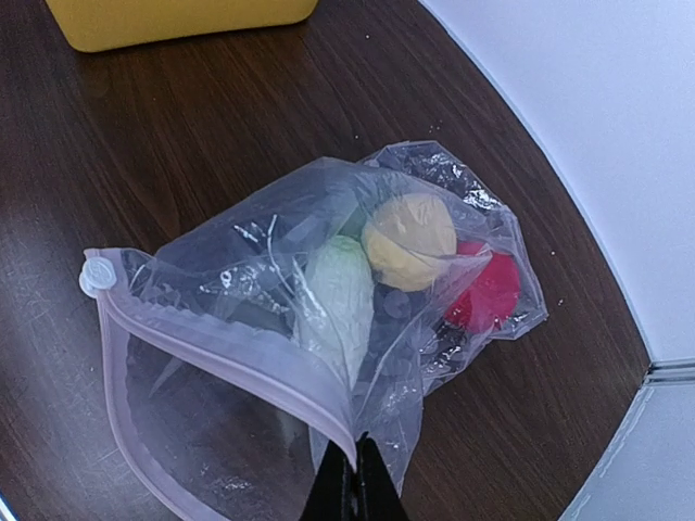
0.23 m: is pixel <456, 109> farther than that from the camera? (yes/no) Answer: yes
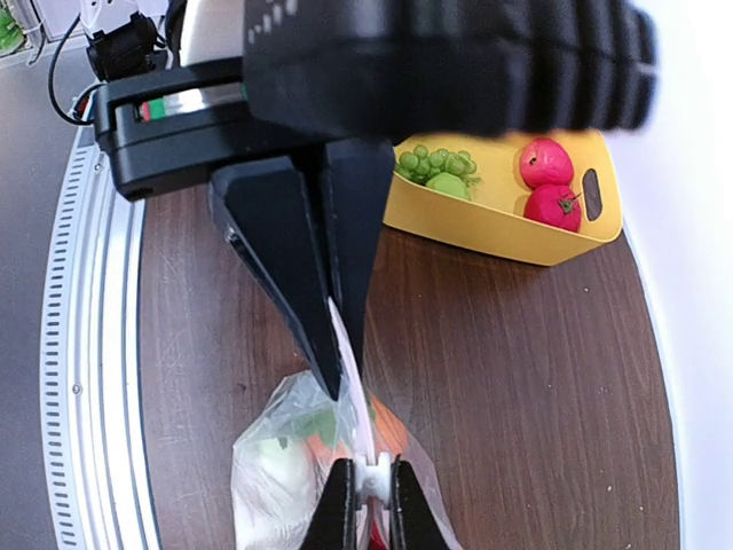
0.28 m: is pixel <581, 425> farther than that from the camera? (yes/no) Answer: yes
